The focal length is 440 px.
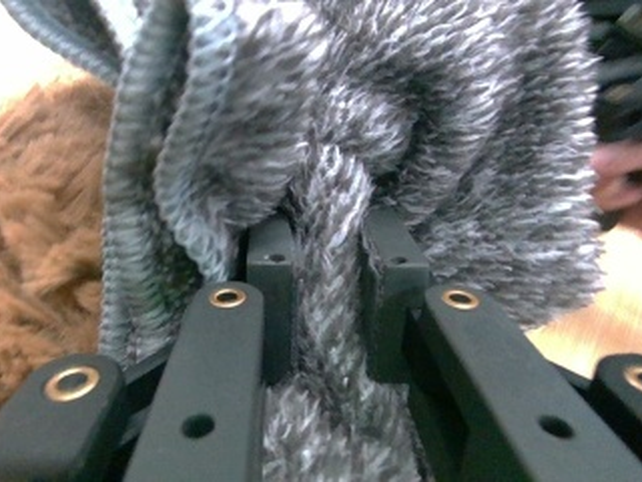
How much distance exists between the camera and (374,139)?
98mm

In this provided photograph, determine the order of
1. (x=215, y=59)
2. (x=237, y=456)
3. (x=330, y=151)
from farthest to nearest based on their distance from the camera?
(x=330, y=151) → (x=215, y=59) → (x=237, y=456)

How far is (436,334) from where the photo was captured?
0.237 feet

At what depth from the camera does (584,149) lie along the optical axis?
0.101 m

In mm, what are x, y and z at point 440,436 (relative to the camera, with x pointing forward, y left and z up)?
(69, -18, -30)

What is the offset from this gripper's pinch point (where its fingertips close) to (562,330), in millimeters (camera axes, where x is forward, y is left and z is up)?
(153, -139, -50)

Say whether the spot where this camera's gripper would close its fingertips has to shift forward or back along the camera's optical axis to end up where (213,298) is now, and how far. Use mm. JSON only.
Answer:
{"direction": "back", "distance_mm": 35}

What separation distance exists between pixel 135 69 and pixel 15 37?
27.6cm

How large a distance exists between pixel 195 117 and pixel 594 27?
20.6 cm

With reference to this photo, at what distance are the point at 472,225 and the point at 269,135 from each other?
5.3cm

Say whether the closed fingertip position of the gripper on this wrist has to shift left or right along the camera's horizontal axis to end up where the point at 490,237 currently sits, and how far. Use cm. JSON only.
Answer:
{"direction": "right", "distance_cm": 3.8}

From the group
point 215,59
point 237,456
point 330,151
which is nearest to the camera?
point 237,456

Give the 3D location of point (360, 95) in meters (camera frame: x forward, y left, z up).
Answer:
(0.097, -0.008, 0.032)

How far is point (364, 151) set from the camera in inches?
3.87

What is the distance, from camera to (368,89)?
0.098 meters

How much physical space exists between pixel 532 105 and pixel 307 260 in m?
0.060

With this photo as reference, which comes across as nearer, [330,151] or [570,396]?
[570,396]

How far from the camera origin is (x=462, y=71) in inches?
3.60

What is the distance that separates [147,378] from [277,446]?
1.20 inches

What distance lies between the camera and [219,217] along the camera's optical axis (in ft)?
0.308

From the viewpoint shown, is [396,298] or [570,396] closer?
[570,396]

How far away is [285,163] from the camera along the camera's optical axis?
0.093 m

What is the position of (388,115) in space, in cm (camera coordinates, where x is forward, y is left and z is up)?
(9.9, -1.5, 2.8)

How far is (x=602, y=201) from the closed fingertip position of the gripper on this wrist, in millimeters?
195

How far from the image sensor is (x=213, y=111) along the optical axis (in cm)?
7.6
